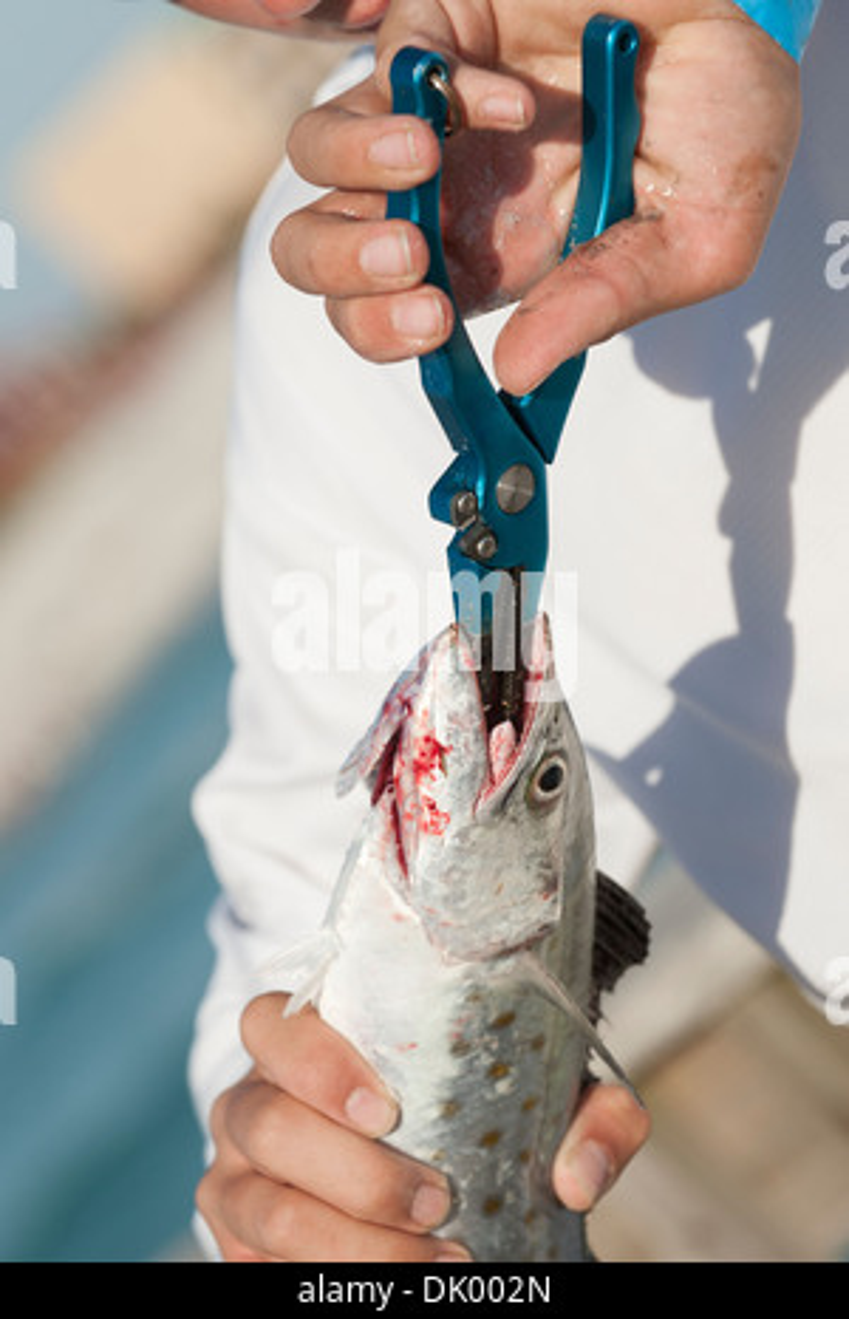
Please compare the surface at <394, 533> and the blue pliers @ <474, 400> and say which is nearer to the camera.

blue pliers @ <474, 400>

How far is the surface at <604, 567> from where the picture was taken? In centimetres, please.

76.1

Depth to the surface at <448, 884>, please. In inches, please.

24.0

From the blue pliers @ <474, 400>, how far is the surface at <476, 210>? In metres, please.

0.066

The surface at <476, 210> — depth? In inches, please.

23.4

